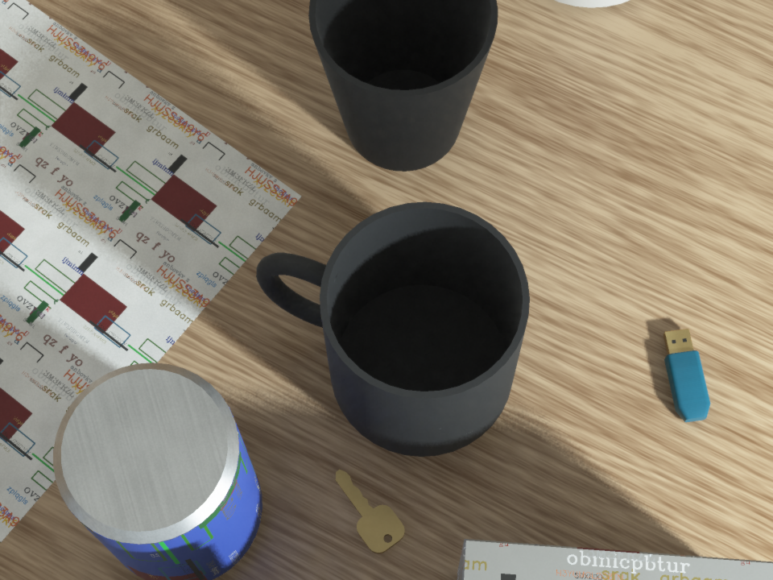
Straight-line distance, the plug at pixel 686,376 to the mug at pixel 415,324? Approximately 13 centimeters
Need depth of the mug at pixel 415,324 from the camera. Approximately 69 centimeters
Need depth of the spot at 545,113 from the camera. Approximately 74 centimeters
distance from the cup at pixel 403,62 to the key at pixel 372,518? Approximately 24 centimeters
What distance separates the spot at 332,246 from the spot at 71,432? Approximately 19 centimeters
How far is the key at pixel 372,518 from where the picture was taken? Approximately 66 centimeters
